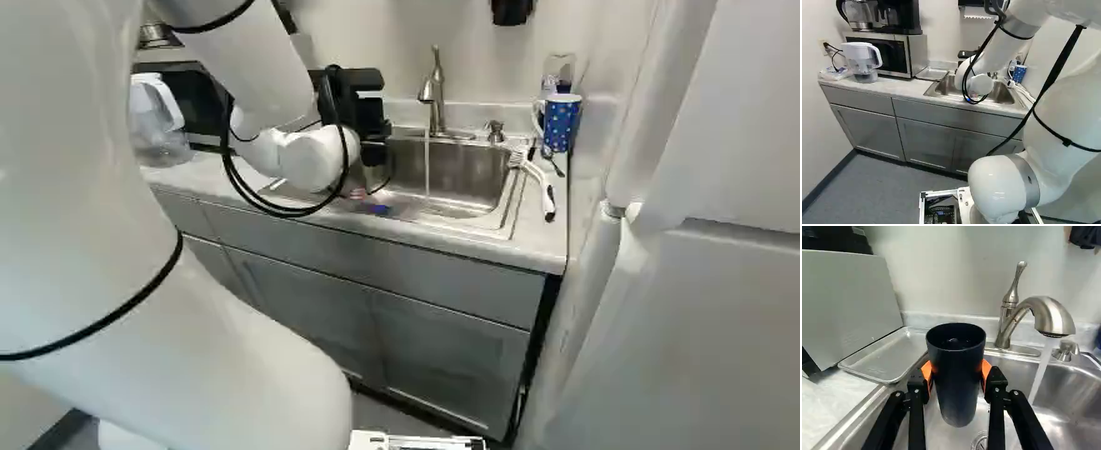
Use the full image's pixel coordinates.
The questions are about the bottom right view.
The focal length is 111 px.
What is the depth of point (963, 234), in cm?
37.7
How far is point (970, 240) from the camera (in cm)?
38.0
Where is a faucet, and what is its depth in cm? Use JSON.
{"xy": [1054, 318], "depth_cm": 16.5}
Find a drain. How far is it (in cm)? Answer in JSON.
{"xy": [979, 441], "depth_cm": 35.8}
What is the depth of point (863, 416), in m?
0.228
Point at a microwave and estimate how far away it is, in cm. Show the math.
Location: (848, 305)
Edges: (852, 253), (852, 353)
Size in pixels = 353 - 253 = 100 px
Real size ≈ 31.3 cm
Depth = focal length × real size / size in pixels = 111 × 31.3 / 100 = 34.7 cm
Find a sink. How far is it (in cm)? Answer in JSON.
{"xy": [1014, 370], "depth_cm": 39.2}
